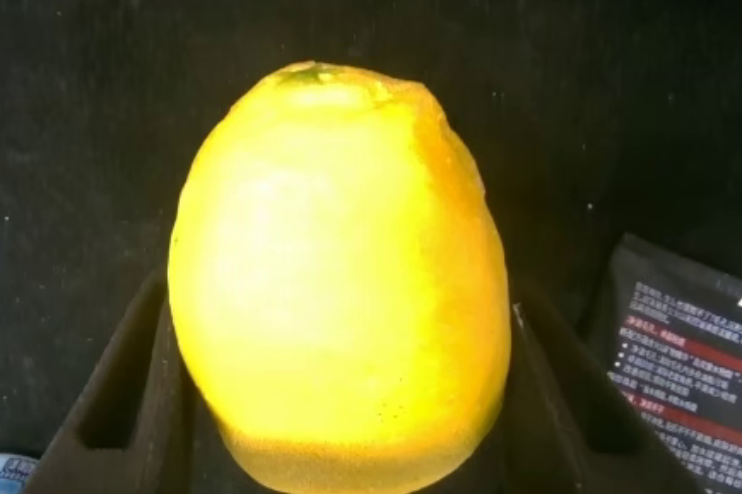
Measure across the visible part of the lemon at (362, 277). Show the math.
True size ≈ 5.9 cm
Edges: (172, 305), (502, 258)
Size in pixels = sqrt((502 - 172)^2 + (305 - 258)^2) = 333 px
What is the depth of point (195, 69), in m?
0.112
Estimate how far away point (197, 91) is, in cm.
11.5
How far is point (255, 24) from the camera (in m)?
0.108
